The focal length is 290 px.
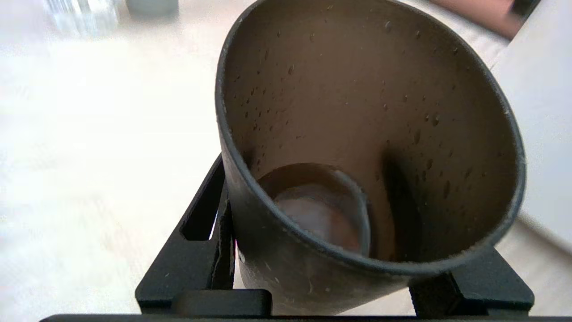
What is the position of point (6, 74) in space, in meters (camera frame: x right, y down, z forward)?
(-0.279, -0.090, 0.286)

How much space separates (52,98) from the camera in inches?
10.61

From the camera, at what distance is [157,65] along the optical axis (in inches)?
13.02

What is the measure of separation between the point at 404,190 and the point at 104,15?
1.225 ft

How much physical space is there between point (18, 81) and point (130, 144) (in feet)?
0.492

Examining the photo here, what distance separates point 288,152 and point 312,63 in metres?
0.054

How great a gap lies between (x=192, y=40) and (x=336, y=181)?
317 millimetres

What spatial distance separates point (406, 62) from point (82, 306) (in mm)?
203

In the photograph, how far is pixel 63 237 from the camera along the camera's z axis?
0.180 m

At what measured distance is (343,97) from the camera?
0.470ft

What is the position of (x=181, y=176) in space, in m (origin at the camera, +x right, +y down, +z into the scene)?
(-0.082, 0.009, 0.226)

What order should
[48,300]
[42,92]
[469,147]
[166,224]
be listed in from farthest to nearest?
[42,92], [166,224], [48,300], [469,147]

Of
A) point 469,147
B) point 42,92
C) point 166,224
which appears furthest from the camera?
point 42,92

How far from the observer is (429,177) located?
118mm

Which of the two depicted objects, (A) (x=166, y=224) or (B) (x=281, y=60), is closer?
(B) (x=281, y=60)

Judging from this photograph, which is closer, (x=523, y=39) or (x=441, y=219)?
(x=441, y=219)

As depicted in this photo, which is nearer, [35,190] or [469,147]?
[469,147]

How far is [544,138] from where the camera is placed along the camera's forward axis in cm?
19.6

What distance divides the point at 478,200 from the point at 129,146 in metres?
0.245

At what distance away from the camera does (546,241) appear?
0.223 metres

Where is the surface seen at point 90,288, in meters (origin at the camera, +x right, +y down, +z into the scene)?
(-0.111, 0.070, 0.162)

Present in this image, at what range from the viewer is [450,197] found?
10.5 centimetres

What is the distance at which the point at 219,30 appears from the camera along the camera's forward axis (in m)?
0.413
